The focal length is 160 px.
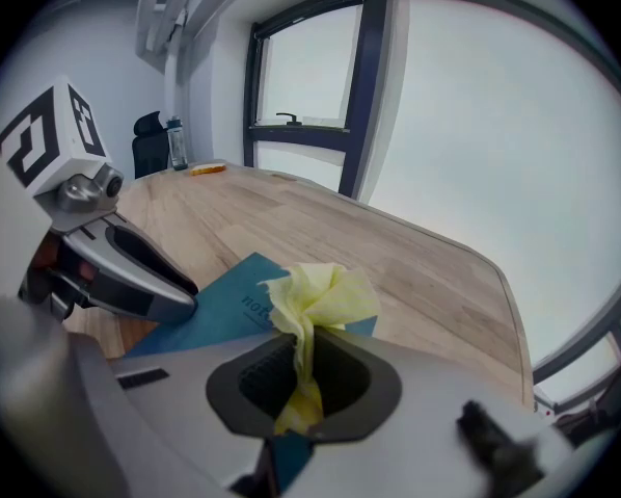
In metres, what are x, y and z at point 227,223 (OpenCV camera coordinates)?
(-0.139, -0.044, 0.244)

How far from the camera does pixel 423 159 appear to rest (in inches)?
20.36

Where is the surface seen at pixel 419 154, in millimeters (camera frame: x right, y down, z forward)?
(452, -393, 519)

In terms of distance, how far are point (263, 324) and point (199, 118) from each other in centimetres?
158.5

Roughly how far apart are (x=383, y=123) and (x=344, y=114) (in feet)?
0.674

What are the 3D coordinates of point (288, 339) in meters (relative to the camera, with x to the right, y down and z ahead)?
(-0.013, 0.053, 0.083)

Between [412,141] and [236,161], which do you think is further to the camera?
[236,161]

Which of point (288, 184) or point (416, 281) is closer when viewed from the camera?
point (416, 281)

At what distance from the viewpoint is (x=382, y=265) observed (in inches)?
7.93

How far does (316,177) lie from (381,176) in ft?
1.225

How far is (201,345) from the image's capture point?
0.092m

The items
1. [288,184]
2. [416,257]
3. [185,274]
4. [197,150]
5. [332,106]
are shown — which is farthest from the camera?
[197,150]

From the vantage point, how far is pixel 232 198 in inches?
12.97

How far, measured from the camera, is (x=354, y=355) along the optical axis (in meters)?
0.064

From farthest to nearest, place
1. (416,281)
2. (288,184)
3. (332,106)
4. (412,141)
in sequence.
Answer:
(332,106), (412,141), (288,184), (416,281)

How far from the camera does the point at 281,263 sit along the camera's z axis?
18.4cm

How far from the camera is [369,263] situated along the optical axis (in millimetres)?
202

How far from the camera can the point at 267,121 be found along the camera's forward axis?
0.921 metres

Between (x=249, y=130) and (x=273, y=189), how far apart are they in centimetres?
101.3

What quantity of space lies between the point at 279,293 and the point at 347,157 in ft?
2.323

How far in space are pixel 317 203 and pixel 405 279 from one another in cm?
24.1

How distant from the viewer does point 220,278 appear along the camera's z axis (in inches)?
5.69

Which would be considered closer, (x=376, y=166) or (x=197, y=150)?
(x=376, y=166)
